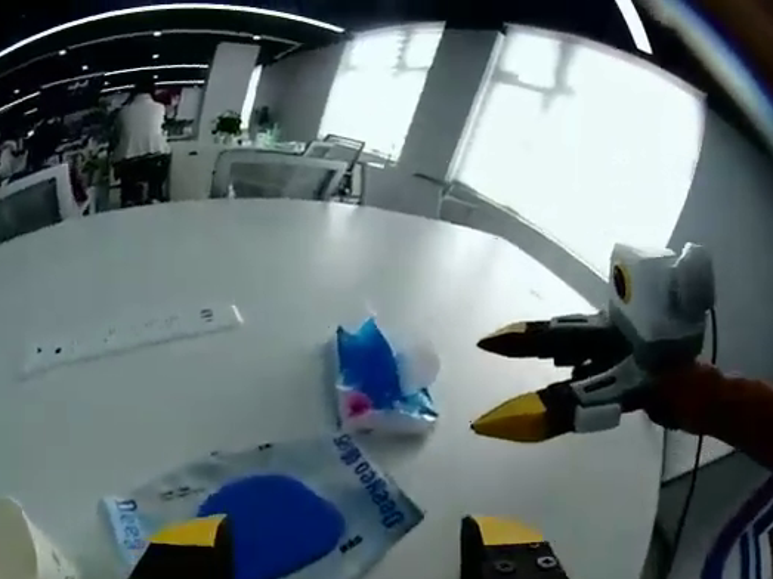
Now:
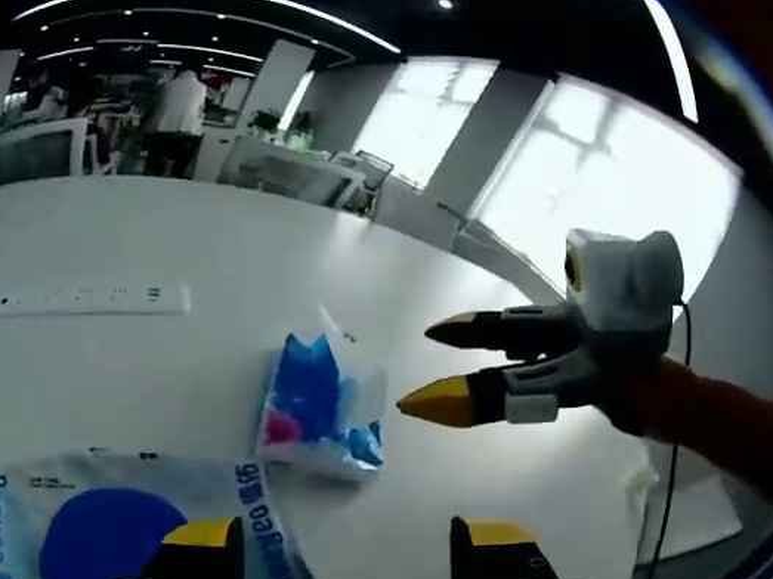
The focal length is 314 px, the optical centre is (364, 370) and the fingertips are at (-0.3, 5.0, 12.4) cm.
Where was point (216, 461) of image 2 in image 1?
[316, 438]
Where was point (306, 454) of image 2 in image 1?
[384, 418]
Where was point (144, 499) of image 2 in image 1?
[270, 482]
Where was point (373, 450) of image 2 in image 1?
[429, 406]
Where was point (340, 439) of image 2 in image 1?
[407, 400]
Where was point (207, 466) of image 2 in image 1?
[312, 443]
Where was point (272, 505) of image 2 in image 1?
[371, 460]
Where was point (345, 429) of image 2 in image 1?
[409, 392]
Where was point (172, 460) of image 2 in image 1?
[283, 445]
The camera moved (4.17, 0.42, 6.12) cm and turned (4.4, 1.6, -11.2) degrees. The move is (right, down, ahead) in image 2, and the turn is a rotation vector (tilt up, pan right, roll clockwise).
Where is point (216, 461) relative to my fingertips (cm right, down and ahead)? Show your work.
Match in image 1: (316, 438)
Lens distortion: too large to triangulate
Estimated depth ≈ 18.9 cm
Right of the camera ≈ -10.0 cm
Down from the camera ≈ 6.2 cm
From the fingertips = (right, down, depth) − fingertips = (-10.0, 6.2, 18.9) − (-0.3, 5.0, 12.4) = (-9.7, 1.2, 6.5) cm
Between the fingers? no
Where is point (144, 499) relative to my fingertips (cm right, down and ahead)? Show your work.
Match in image 1: (270, 482)
Lens distortion: too large to triangulate
Estimated depth ≈ 14.5 cm
Right of the camera ≈ -13.5 cm
Down from the camera ≈ 7.9 cm
From the fingertips = (right, down, depth) − fingertips = (-13.5, 7.9, 14.5) − (-0.3, 5.0, 12.4) = (-13.2, 2.9, 2.1) cm
Between the fingers? no
